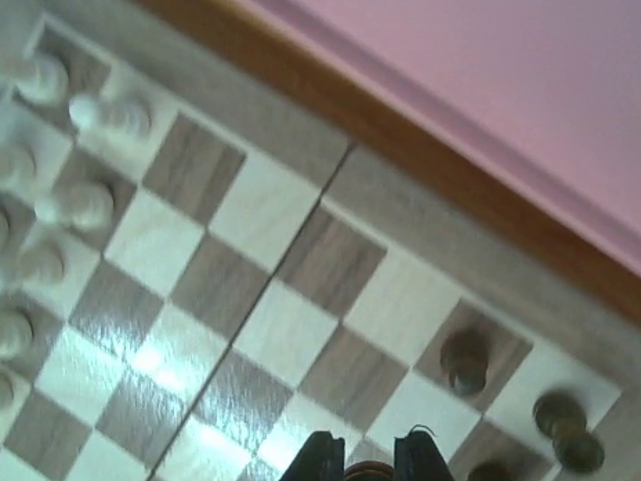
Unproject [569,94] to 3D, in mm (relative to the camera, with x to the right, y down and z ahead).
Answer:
(89, -52, 188)

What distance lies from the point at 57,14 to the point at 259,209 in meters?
0.100

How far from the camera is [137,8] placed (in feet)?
0.647

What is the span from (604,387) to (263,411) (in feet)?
0.393

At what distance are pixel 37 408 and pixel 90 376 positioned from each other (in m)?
0.028

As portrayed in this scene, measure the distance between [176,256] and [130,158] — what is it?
39mm

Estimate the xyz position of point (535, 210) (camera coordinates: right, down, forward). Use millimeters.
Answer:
(80, -11, 196)

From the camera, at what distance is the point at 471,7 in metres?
0.194

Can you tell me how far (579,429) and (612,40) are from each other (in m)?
0.133

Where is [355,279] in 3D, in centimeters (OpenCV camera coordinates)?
(1.2, 1.4, 18.7)

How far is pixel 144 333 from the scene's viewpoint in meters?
0.205

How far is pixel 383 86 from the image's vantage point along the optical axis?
193mm

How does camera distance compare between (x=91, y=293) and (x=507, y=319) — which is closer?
(x=507, y=319)

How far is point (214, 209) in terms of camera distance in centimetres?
19.6

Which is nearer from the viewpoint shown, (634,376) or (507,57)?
(634,376)

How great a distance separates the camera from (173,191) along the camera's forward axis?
0.199m

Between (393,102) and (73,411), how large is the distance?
0.168 meters

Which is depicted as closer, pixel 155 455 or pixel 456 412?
pixel 456 412

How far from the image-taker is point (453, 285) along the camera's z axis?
0.180 metres

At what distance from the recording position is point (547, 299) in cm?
17.4

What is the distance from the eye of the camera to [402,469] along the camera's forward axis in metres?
0.073
